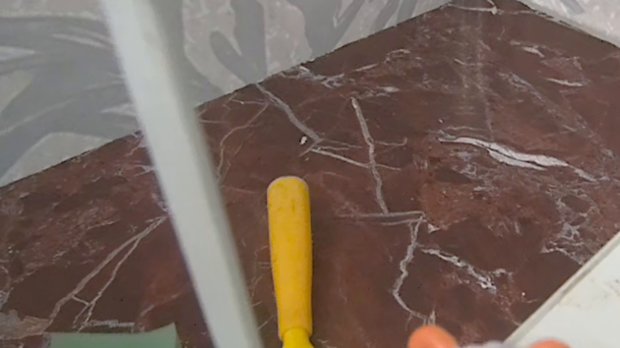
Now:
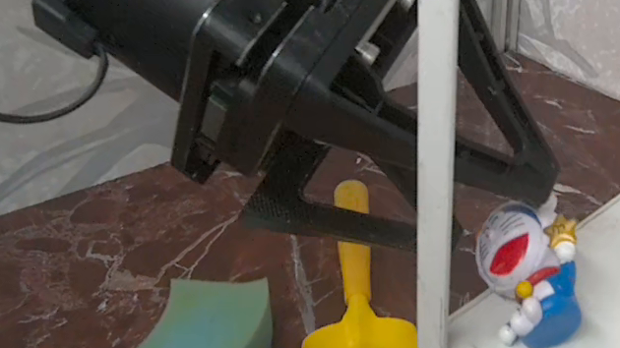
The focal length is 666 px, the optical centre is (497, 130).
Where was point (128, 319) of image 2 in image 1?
out of view
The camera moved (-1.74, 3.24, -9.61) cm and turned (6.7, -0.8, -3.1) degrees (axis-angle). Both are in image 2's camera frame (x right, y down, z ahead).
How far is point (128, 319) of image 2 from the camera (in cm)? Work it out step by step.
In image 1: out of view, so can't triangulate
Depth by eye ≈ 42.5 cm
